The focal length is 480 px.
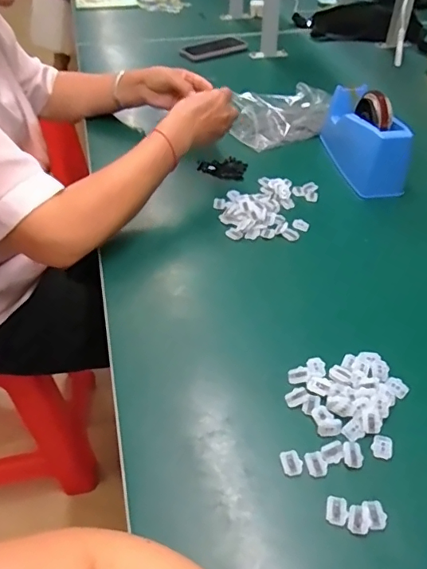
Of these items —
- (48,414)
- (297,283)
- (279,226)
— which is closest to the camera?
(279,226)

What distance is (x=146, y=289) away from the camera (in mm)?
782

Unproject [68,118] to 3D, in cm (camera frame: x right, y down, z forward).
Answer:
(-26.0, -29.8, 88.2)

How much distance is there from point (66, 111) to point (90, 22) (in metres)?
0.559

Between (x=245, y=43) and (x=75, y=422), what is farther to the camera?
(x=245, y=43)

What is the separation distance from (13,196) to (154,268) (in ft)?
0.909

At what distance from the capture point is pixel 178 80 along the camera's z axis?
0.793m

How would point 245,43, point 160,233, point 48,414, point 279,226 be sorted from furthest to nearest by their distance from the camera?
point 245,43
point 48,414
point 160,233
point 279,226

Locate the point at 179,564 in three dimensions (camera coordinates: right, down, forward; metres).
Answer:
(-0.021, 0.175, 0.292)

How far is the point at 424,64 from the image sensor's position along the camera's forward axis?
3.467ft

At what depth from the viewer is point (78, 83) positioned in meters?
0.817

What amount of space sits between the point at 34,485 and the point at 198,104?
0.849m

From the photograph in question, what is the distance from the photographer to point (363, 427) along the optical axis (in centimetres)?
42.6

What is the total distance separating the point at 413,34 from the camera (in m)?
1.141

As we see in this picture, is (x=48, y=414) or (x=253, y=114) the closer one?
(x=253, y=114)

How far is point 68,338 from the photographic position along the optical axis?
0.792 meters

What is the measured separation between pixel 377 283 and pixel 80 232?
50.3cm

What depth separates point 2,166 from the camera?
0.525 m

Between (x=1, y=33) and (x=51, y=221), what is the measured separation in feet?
1.360

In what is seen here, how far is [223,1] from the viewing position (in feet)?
4.692

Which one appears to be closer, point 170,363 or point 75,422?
point 170,363

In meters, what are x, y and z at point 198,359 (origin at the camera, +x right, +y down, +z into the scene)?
(-0.026, 0.131, 0.835)

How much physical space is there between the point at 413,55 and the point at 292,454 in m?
1.003
